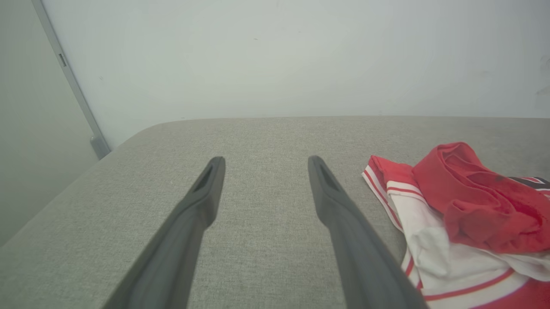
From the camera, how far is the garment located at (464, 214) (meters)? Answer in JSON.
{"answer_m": 0.150}

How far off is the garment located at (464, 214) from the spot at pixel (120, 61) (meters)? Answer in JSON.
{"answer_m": 0.839}

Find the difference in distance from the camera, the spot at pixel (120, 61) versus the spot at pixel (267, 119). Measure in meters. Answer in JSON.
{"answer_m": 0.136}

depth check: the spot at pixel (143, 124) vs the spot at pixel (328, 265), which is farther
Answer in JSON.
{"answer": "spot at pixel (143, 124)"}

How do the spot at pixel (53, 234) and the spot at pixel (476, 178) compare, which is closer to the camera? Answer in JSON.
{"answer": "spot at pixel (476, 178)"}

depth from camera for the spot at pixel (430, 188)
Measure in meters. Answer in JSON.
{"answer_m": 0.203}

